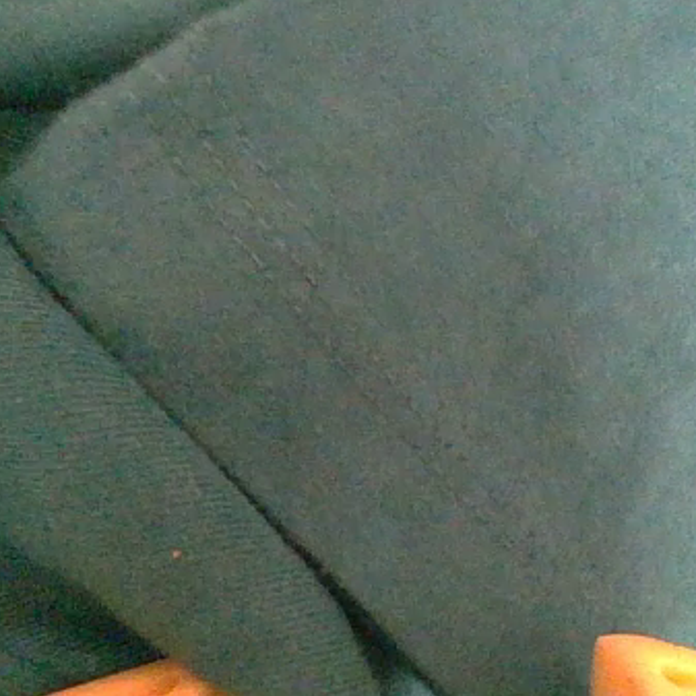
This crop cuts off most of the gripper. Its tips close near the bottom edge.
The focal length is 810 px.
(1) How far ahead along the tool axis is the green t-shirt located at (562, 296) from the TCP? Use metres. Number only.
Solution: 0.025
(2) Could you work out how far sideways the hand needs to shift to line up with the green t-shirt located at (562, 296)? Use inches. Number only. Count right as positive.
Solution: 0.7
